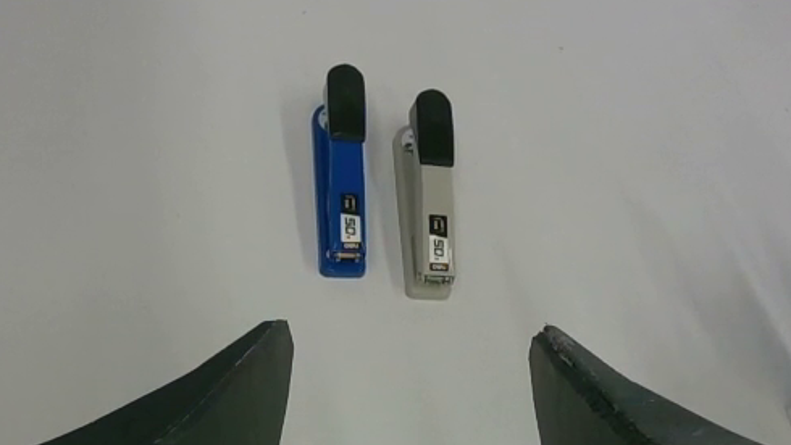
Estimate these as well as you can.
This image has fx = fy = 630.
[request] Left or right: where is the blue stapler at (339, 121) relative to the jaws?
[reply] left
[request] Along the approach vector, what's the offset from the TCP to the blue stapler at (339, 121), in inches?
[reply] 10.9
